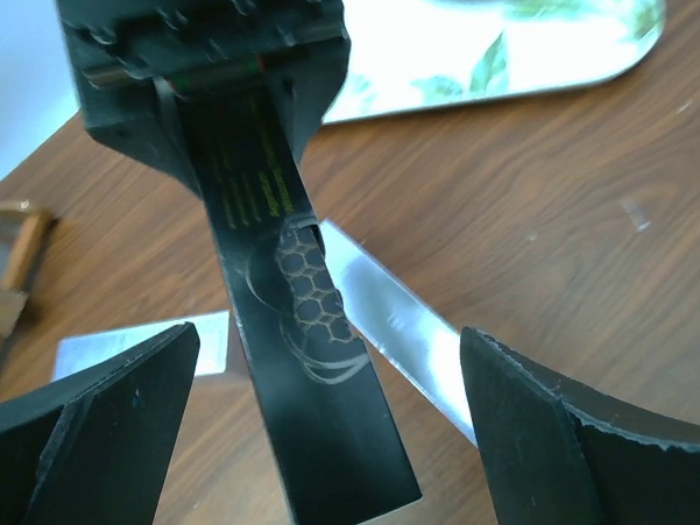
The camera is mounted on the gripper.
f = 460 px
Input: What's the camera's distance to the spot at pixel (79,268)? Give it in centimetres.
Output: ~46.0 centimetres
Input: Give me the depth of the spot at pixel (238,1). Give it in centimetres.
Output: ~13.2 centimetres
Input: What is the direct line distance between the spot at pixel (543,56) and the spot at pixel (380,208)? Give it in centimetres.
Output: ~16.8 centimetres
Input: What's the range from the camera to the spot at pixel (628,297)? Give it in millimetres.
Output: ~266 millimetres
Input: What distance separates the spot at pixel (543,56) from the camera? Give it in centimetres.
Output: ~33.9 centimetres
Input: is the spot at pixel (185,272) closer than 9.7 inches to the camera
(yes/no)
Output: No
